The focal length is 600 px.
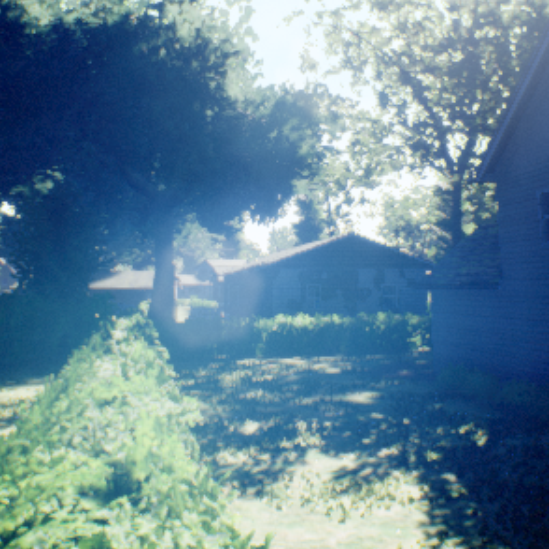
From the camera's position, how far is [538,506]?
10096mm

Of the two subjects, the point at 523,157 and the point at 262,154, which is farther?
the point at 262,154

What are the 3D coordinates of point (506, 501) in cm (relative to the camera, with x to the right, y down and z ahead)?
(371, 349, 1036)

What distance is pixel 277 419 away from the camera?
54.4ft

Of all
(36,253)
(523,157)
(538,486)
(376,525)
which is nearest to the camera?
(376,525)

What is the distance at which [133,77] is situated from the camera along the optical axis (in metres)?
35.4

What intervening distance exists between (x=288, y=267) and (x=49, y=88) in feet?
62.7

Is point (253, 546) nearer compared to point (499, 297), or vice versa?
point (253, 546)

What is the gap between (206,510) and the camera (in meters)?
3.24

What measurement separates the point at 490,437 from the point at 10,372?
19.5 meters

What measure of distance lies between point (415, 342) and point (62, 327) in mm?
17997

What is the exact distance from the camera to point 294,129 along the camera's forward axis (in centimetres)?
3591

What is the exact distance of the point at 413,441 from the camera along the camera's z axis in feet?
46.4

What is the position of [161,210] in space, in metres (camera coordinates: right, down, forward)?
(-8.49, -5.09, 44.66)

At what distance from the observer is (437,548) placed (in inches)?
341

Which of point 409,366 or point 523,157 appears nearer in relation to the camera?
point 523,157

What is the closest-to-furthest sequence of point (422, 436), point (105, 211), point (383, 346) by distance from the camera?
point (422, 436) → point (383, 346) → point (105, 211)

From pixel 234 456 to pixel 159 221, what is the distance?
33.8m

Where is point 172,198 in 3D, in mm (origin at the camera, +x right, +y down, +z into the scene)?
(-7300, -5647, 42494)

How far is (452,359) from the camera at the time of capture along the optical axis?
74.7 feet

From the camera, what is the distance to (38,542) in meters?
2.38

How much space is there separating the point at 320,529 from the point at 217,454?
4.23m

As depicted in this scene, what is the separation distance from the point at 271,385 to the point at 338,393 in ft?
8.89
